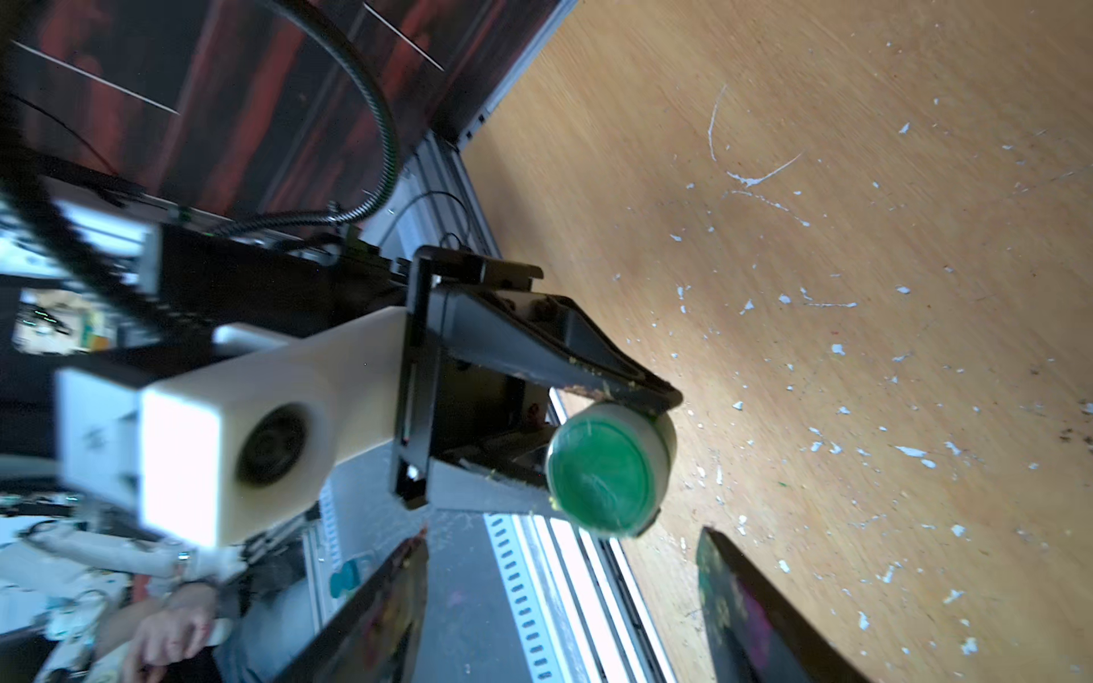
the green lid width, estimated - 3 cm
